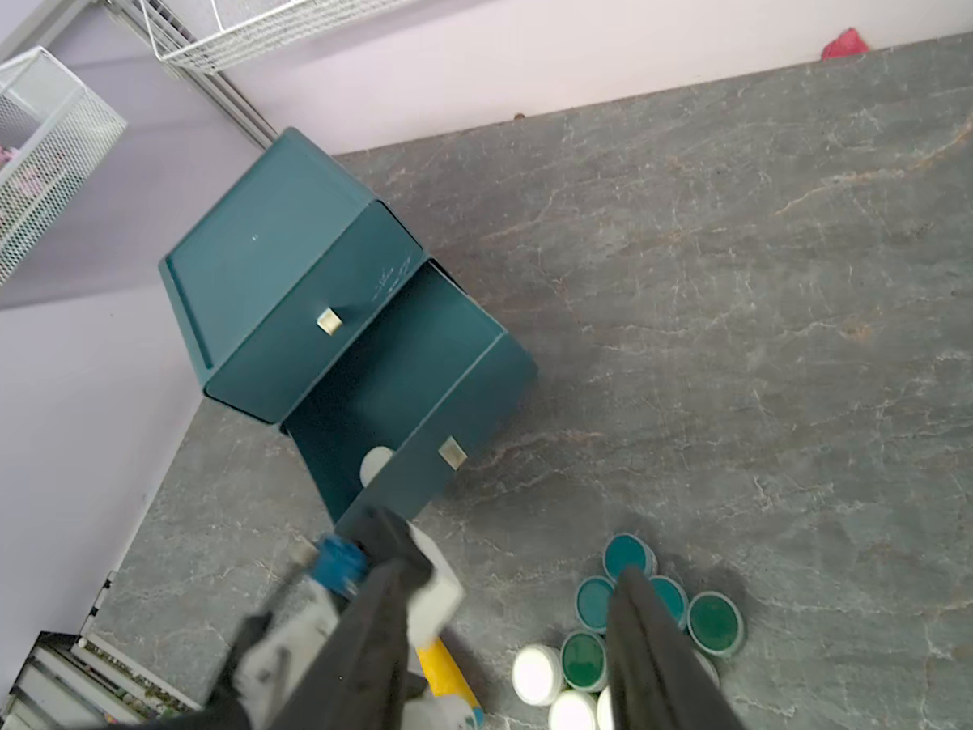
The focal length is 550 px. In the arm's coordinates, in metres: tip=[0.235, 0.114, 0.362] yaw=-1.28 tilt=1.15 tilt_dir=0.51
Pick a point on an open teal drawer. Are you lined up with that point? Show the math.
Open teal drawer: at (485, 407)
Where the gripper would land if lowered vertically: (740, 693)
Gap right in the image ≈ -0.131 m
Gap up in the image ≈ 0.165 m
Image right, in the arm's axes = (cos(yaw), sin(yaw)) = (cos(-1.28), sin(-1.28)) = (0.287, -0.958)
Image up, in the arm's axes = (-sin(yaw), cos(yaw)) = (0.958, 0.287)
Move = gap right × image right + gap up × image up = -0.131 × (0.287, -0.958) + 0.165 × (0.958, 0.287) = (0.120, 0.173) m
Target = tip + move = (0.235, 0.114) + (0.120, 0.173) = (0.355, 0.287) m
Distance to move = √(0.120² + 0.173²) = 0.211 m
Lined up (within 0.02 m)? 0.211 ≥ 0.02, so no
